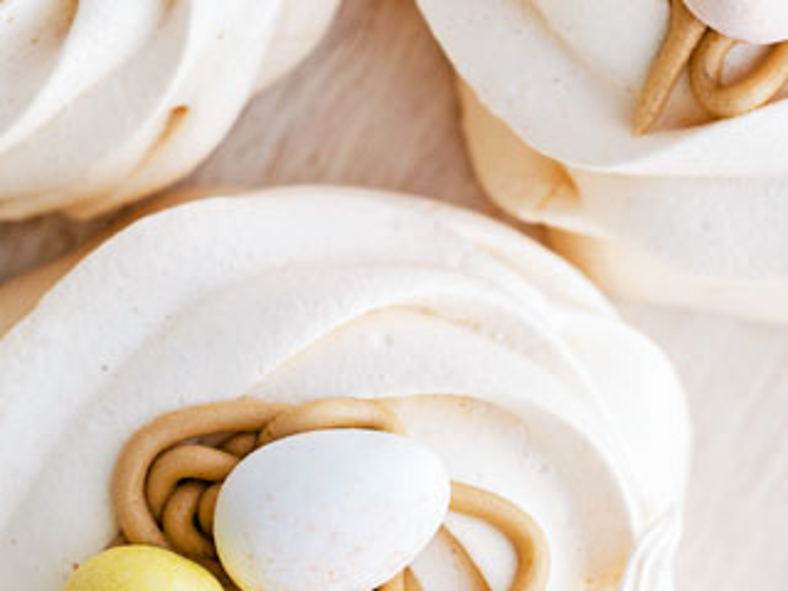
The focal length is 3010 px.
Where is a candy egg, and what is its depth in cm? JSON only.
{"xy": [328, 515], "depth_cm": 29.6}
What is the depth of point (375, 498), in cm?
29.6
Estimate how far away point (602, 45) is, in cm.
32.1
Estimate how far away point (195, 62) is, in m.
0.319
